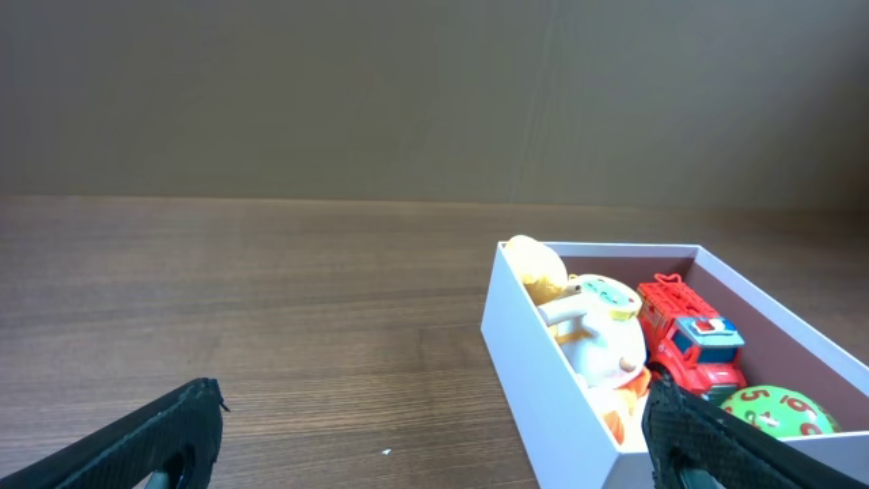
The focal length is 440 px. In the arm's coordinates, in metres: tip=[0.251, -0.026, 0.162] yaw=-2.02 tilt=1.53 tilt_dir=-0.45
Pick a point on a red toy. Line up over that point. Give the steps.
Red toy: pixel (695, 344)
Where the gripper would land: below the picture
Error right in the picture: about 0.195 m
Error up in the picture: about 0.172 m
Picture right, in the arm's axes = (cos(yaw), sin(yaw)) = (cos(-2.02), sin(-2.02)) = (-0.434, -0.901)
Picture up, in the arm's axes = (-sin(yaw), cos(yaw)) = (0.901, -0.434)
Move = error right * picture right + error up * picture up = 0.195 * (-0.434, -0.901) + 0.172 * (0.901, -0.434) = (0.070, -0.250) m
Goal = tip + move = (0.251, -0.026) + (0.070, -0.250) = (0.321, -0.276) m
Distance to move = sqrt(0.070^2 + (-0.250)^2) = 0.260 m
Lined up before the move (within 0.02 m)? 0.260 >= 0.02, so no
